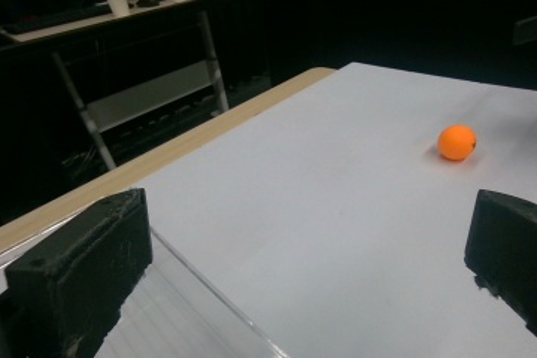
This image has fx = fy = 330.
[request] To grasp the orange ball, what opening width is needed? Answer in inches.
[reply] 1.6 inches
